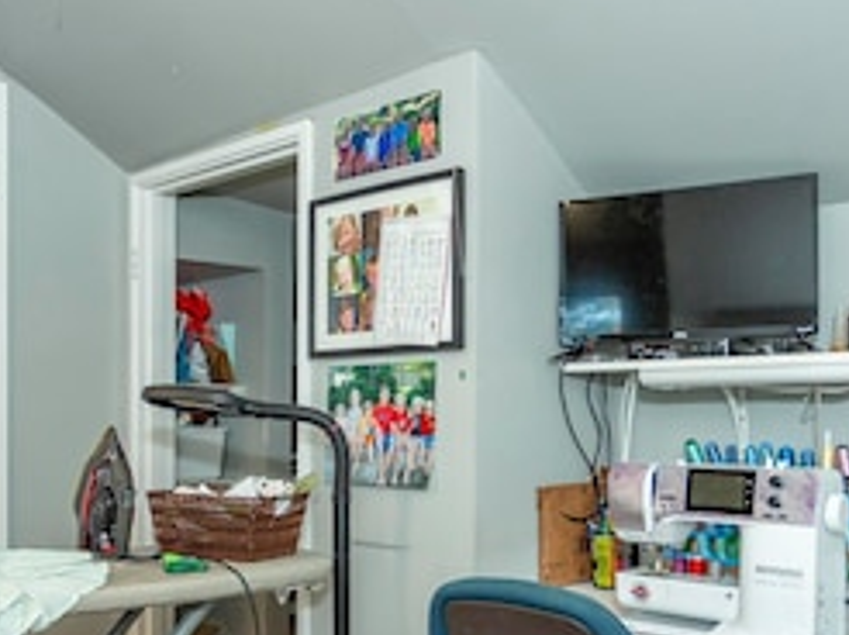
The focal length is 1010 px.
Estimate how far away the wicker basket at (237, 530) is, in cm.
220.7
